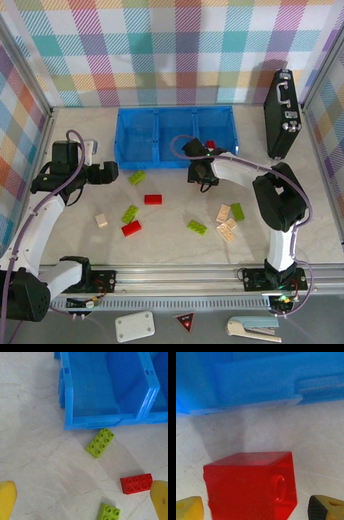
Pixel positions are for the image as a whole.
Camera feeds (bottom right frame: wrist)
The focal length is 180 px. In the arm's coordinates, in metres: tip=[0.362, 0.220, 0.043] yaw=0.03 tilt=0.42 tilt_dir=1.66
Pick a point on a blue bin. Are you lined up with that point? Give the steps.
Blue bin: at (260, 379)
Going straight down, the gripper lands at: (256, 505)
Error right in the image ≈ 0.003 m
Error up in the image ≈ 0.057 m
Image right, in the arm's axes = (cos(yaw), sin(yaw)) = (cos(0.03), sin(0.03)) = (1.000, 0.030)
Image up, in the arm's axes = (-sin(yaw), cos(yaw)) = (-0.030, 1.000)
Move = error right × image right + error up × image up = 0.003 × (1.000, 0.030) + 0.057 × (-0.030, 1.000) = (0.001, 0.057) m
New position = tip + move = (0.362, 0.220) + (0.001, 0.057) = (0.363, 0.277) m
Distance to move = √(0.001² + 0.057²) = 0.057 m
Lined up (within 0.02 m)? 0.057 ≥ 0.02, so no
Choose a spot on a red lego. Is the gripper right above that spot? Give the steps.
Red lego: at (250, 489)
Going straight down, the gripper lands at: (256, 505)
Error right in the image ≈ -0.003 m
Error up in the image ≈ 0.011 m
Image right, in the arm's axes = (cos(yaw), sin(yaw)) = (cos(0.03), sin(0.03)) = (1.000, 0.030)
Image up, in the arm's axes = (-sin(yaw), cos(yaw)) = (-0.030, 1.000)
Move = error right × image right + error up × image up = -0.003 × (1.000, 0.030) + 0.011 × (-0.030, 1.000) = (-0.003, 0.011) m
New position = tip + move = (0.362, 0.220) + (-0.003, 0.011) = (0.359, 0.231) m
Distance to move = √((-0.003)² + 0.011²) = 0.011 m
Lined up (within 0.02 m)? 0.011 < 0.02, so yes
